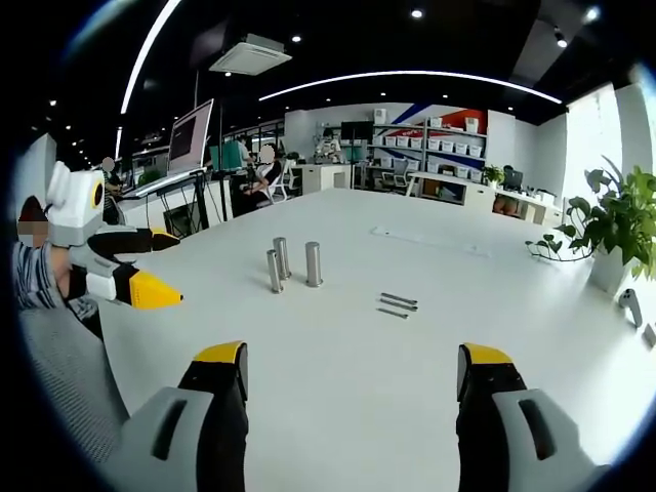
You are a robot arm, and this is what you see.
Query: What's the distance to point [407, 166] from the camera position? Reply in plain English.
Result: Point [407, 166] sits about 4.79 metres away.
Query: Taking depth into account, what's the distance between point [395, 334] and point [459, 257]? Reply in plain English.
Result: About 0.27 metres.
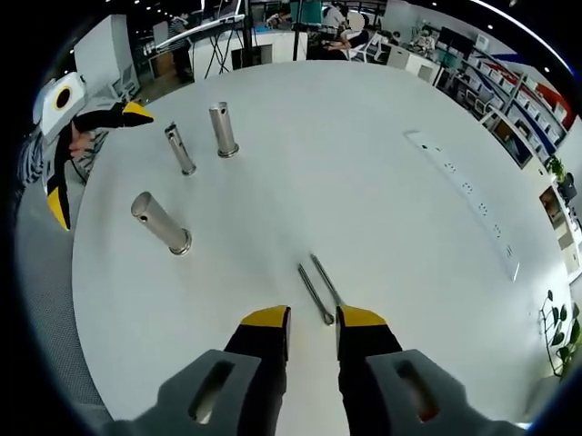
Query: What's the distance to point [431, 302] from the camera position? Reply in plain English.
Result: Point [431, 302] sits about 0.14 metres away.
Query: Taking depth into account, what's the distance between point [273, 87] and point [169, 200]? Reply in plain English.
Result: About 0.29 metres.
